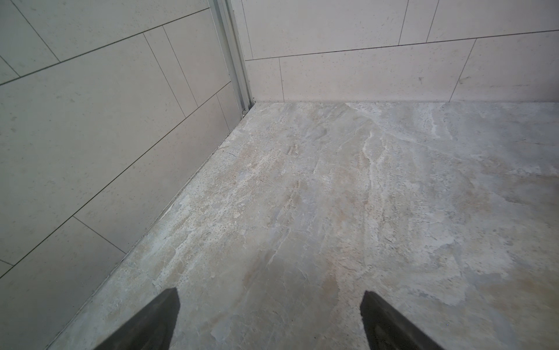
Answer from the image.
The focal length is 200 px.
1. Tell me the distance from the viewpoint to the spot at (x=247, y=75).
Approx. 0.441 metres.
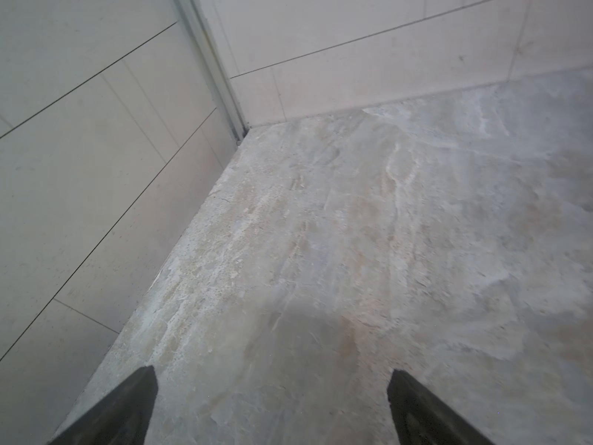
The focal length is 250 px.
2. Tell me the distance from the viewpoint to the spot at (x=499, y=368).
Approx. 0.146 metres.
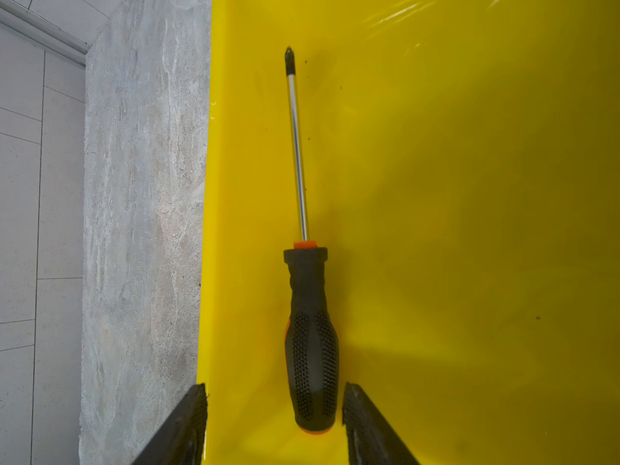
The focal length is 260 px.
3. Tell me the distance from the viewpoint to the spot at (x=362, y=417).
Approx. 0.076 metres.
